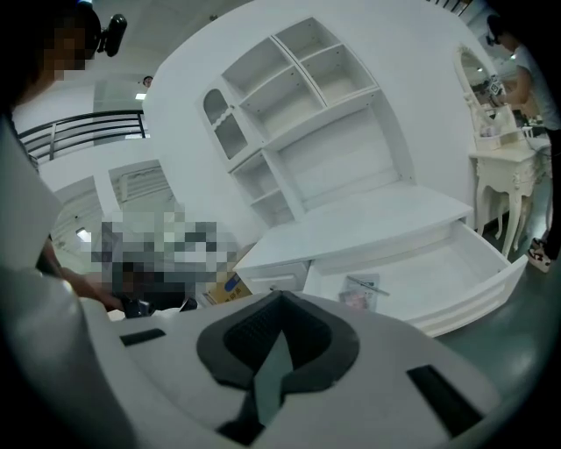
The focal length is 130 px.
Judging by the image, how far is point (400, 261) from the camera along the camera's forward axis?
14.10 inches

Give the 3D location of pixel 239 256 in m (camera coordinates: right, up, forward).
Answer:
(-0.360, -0.270, 1.099)

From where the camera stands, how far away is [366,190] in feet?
2.582

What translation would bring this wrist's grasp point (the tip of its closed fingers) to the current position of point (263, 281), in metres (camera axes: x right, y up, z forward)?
(-0.080, -0.222, 0.504)

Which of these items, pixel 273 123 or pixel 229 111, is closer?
pixel 229 111

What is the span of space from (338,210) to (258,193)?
24.34 inches

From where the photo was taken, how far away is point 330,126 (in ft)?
2.335

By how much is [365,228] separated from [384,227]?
2.68 inches

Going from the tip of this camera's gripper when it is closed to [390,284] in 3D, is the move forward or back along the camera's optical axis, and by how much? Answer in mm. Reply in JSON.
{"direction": "forward", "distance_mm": 208}

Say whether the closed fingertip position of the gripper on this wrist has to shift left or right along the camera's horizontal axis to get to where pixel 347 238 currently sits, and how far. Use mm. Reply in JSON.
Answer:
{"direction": "right", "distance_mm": 236}

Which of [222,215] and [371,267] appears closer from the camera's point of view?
[371,267]

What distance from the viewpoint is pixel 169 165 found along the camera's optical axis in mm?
1419

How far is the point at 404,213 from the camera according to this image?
37.0 centimetres

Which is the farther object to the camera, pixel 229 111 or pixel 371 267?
pixel 229 111

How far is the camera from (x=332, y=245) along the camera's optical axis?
1.448ft

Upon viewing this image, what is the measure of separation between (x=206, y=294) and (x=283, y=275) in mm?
602

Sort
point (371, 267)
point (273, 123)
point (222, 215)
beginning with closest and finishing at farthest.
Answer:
1. point (371, 267)
2. point (273, 123)
3. point (222, 215)

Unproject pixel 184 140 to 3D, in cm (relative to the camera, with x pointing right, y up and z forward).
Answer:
(-111.1, 97.1, 116.3)

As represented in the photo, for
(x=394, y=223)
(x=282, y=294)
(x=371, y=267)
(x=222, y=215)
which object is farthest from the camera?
(x=222, y=215)

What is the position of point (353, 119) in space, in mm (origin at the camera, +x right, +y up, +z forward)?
(455, 666, 641)

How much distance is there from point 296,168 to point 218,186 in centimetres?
82.4

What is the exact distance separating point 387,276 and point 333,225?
30.2 cm

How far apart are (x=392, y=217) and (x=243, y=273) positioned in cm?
69.6

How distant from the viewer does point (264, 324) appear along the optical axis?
0.259ft

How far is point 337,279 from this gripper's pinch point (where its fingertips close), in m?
0.434

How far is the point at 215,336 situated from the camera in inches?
1.75

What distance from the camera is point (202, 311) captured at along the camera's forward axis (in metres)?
0.064
